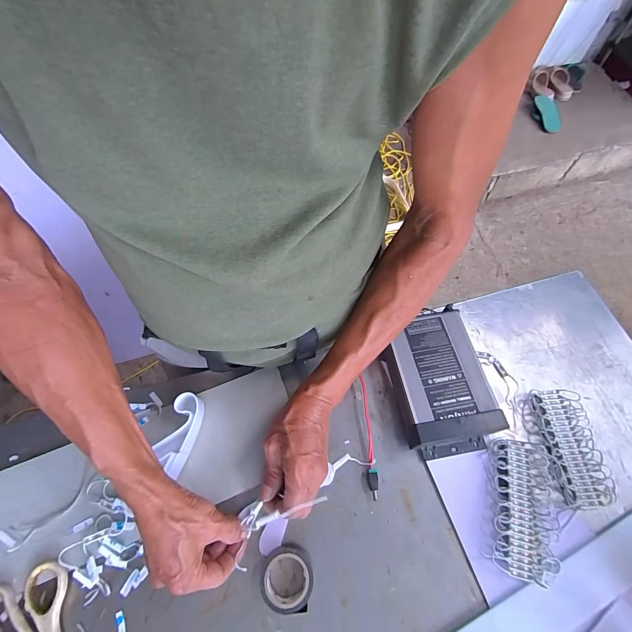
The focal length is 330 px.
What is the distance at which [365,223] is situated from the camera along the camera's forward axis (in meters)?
0.309

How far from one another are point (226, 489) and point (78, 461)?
0.191 metres

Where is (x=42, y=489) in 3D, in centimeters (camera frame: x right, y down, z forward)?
(-33.5, 21.3, 40.3)

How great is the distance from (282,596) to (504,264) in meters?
1.532

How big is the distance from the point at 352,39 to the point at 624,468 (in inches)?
21.84

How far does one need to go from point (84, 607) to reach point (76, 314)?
32.3cm

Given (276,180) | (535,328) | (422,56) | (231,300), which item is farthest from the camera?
(535,328)

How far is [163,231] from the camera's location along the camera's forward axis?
246 millimetres

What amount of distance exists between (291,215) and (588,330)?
50.3cm

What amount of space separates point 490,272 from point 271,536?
1456 millimetres

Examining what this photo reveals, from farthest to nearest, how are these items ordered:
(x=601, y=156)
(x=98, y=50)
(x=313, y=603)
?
(x=601, y=156) > (x=313, y=603) > (x=98, y=50)

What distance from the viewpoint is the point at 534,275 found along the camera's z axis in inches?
56.37

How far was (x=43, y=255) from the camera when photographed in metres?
0.285

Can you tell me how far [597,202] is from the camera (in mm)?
1675

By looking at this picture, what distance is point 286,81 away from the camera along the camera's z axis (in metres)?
0.175

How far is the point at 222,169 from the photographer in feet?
0.761

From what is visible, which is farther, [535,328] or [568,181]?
[568,181]

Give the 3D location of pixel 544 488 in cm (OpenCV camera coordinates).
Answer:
(27.3, 20.6, 39.1)

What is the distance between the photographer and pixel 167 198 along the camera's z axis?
0.764 feet

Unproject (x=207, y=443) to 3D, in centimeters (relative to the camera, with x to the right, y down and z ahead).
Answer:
(-14.2, 16.7, 42.9)

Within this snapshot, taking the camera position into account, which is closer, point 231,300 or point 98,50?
point 98,50

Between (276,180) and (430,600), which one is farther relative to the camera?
(430,600)

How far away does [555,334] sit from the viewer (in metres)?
0.494
